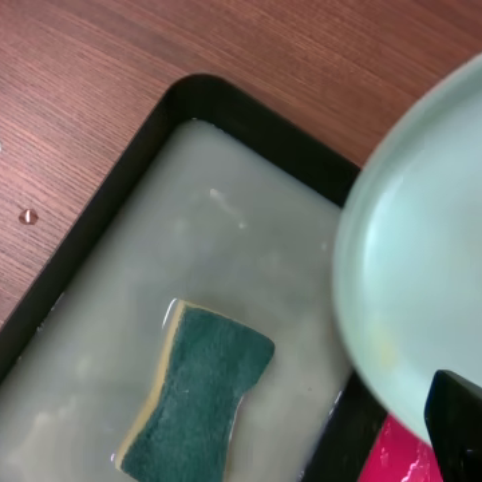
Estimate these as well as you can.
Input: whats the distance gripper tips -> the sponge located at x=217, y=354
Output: about 13.2 centimeters
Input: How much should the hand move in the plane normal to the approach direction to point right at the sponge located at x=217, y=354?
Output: right: 0.4 centimeters / down: 7.9 centimeters
